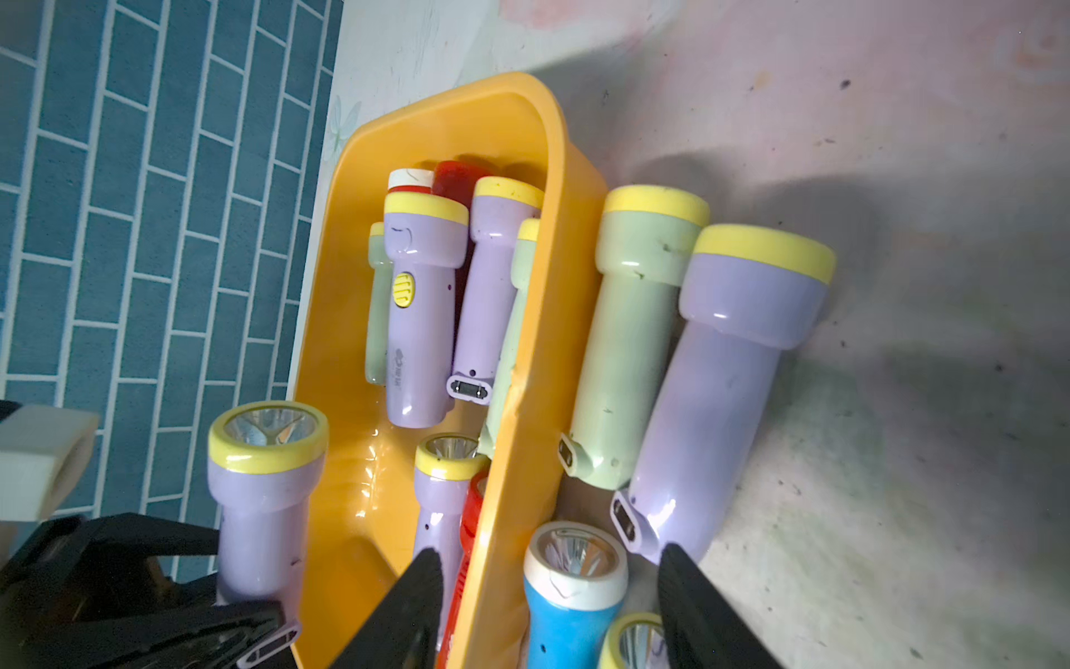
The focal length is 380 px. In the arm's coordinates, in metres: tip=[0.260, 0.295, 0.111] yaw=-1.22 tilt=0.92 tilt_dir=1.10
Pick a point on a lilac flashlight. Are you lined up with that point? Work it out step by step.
Lilac flashlight: pixel (263, 491)
Spot straight below the gripper: (654, 512)
Offset right in the picture ~ -0.139 m
Offset up in the picture ~ 0.001 m
Picture right, in the arm's axes = (cos(yaw), sin(yaw)) = (cos(-1.22), sin(-1.22)) = (0.344, -0.939)
Picture up, in the arm's axes = (-sin(yaw), cos(yaw)) = (0.939, 0.344)
Move = offset right * picture right + offset up * picture up = -0.139 * (0.344, -0.939) + 0.001 * (0.939, 0.344) = (-0.047, 0.131) m
New position = tip + move = (0.260, 0.295) + (-0.047, 0.131) = (0.213, 0.426) m
Length of the move = sqrt((-0.047)**2 + 0.131**2) = 0.139 m
Lined up (within 0.02 m)? 0.139 >= 0.02, so no
